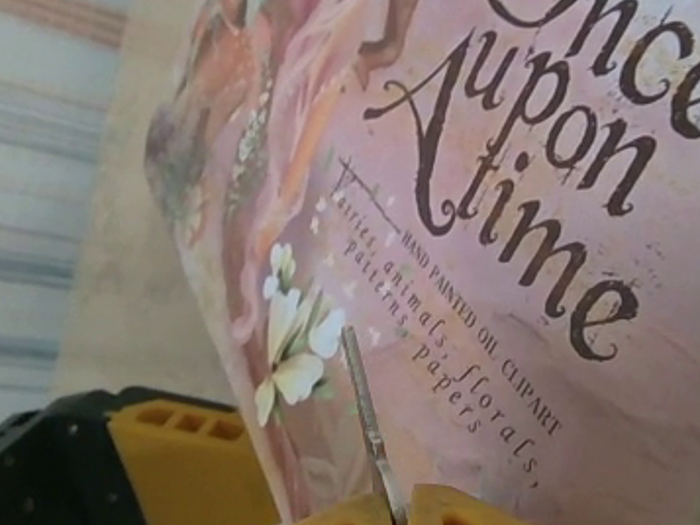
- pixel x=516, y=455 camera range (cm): 10.5
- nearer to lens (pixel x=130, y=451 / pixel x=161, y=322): pixel x=130, y=451
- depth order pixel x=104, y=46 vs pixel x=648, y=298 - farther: pixel x=104, y=46
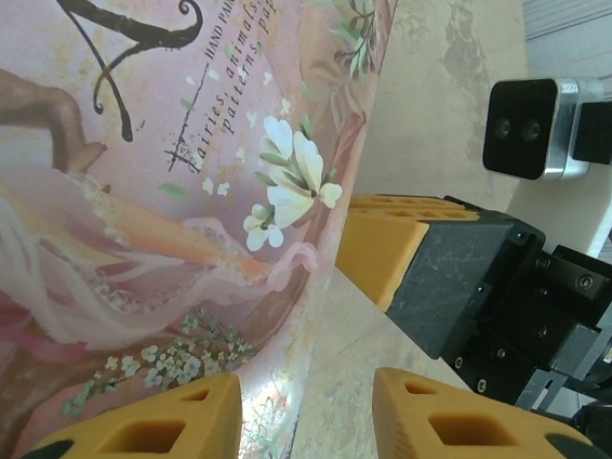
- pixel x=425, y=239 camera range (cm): 13.8
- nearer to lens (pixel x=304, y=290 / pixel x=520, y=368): pixel x=304, y=290
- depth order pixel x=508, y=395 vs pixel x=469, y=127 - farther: pixel x=469, y=127
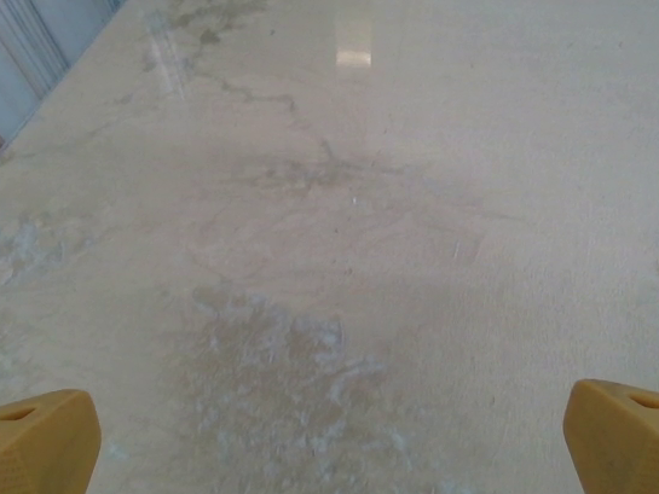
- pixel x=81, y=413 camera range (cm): 9.0
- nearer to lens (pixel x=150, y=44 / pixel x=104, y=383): pixel x=104, y=383
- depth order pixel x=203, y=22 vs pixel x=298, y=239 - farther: pixel x=203, y=22
